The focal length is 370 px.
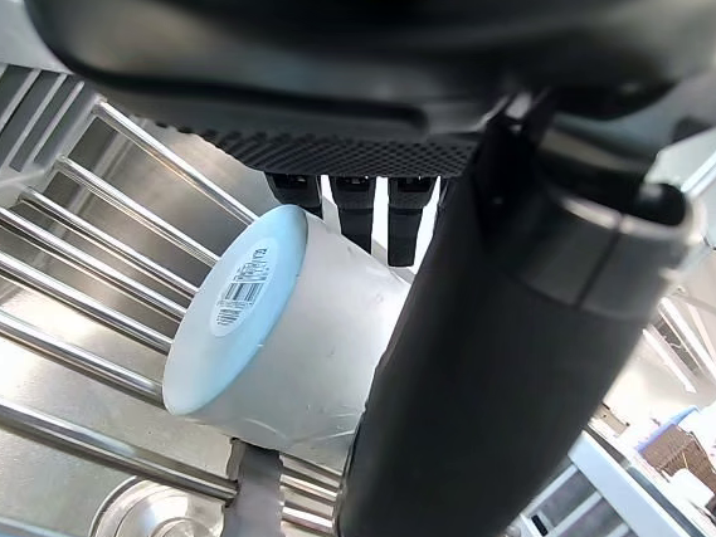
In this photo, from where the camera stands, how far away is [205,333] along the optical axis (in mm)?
142

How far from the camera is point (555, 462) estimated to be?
57mm

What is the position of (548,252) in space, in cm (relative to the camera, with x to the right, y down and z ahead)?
(2.2, -0.2, 4.3)

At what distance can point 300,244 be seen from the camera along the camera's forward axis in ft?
0.400

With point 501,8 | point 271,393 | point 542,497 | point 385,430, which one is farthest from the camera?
point 542,497

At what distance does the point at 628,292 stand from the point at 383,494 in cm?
5.4

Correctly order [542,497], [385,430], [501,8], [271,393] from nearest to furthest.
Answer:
[501,8]
[385,430]
[271,393]
[542,497]

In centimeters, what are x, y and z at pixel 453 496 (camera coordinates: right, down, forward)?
(1.6, 3.9, 6.2)

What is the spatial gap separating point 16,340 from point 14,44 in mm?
87

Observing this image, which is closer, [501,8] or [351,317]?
[501,8]

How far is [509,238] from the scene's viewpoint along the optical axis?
0.045 m

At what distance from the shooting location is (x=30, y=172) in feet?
0.554

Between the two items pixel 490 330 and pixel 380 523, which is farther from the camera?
pixel 380 523

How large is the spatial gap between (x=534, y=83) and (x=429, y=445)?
54 millimetres

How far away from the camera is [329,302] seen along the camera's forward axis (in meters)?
0.119

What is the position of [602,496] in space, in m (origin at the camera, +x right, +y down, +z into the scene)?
(0.152, 0.142, 0.219)

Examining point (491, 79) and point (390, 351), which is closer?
point (491, 79)

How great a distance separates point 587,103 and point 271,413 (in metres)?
0.112

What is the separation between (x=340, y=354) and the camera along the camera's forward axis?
0.120m

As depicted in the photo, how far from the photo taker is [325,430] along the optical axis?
0.123 meters

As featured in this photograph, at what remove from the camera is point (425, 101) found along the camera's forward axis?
0.154ft

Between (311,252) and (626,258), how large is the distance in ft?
0.296

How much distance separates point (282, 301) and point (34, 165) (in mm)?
137
